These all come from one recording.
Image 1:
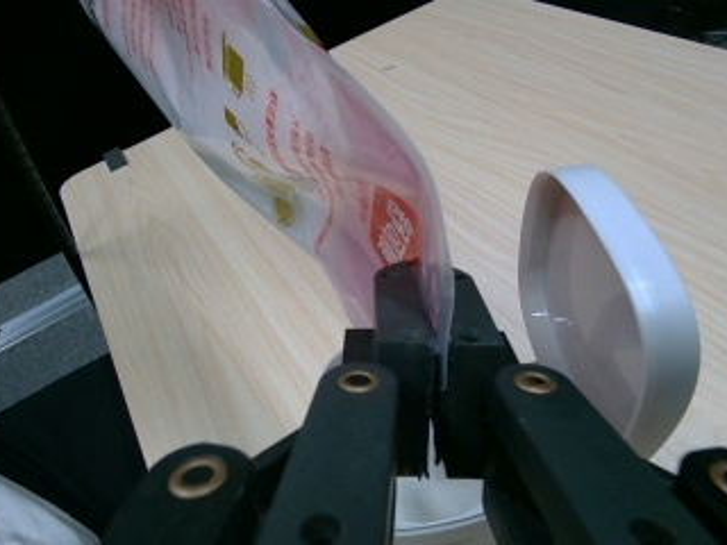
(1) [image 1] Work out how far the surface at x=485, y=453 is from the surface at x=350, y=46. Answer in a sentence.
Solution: I get 632 mm.
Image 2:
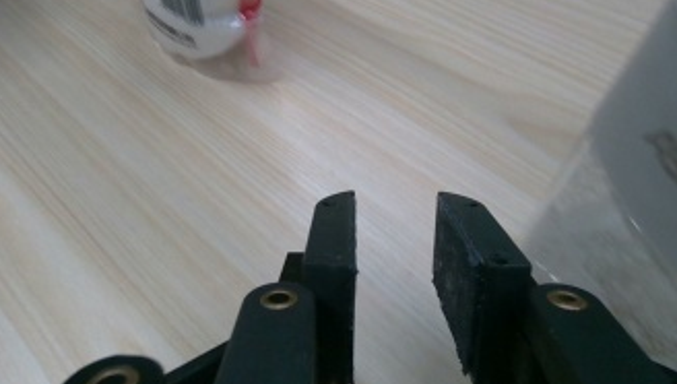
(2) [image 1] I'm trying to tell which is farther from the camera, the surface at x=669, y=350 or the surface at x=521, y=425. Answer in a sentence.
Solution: The surface at x=669, y=350 is the farther one.
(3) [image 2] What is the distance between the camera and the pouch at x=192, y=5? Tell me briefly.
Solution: About 190 mm from the camera.
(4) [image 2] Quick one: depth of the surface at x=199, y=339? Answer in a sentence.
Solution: It's 150 mm away.
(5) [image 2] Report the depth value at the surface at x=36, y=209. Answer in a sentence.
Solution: It's 181 mm away.
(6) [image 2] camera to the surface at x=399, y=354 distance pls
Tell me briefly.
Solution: Estimated at 146 mm.
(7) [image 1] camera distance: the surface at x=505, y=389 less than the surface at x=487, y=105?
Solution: Yes.
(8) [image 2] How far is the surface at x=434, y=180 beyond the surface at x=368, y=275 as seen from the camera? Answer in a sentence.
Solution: The surface at x=434, y=180 sits 25 mm further back.
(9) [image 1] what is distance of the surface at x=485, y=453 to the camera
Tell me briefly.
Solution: 79 mm from the camera.
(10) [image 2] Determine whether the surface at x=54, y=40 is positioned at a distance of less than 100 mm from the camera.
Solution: No.
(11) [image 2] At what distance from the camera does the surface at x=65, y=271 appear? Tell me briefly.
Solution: About 165 mm from the camera.
